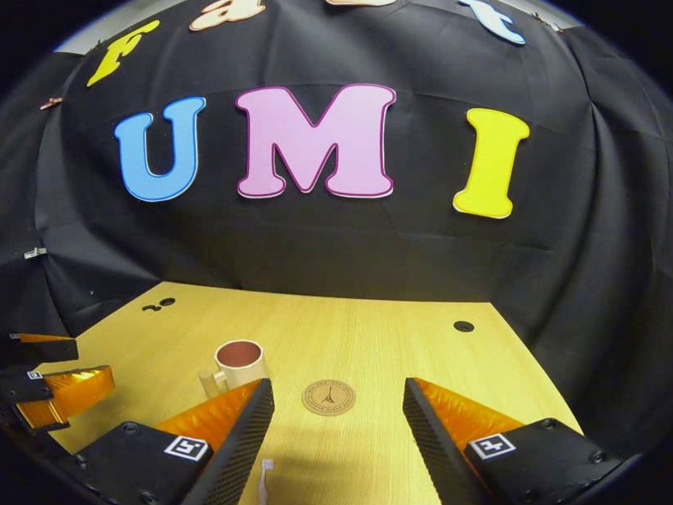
> In this picture, how far from the camera is pixel x=428, y=307?
26.6 inches.
> Where along the depth axis is pixel x=168, y=248, counting from the camera?
27.7 inches.
> Pixel x=277, y=357 and pixel x=261, y=322: which is further from the camera?
Pixel x=261, y=322.
> Farther one, pixel x=409, y=71 or pixel x=443, y=243?
Pixel x=443, y=243.
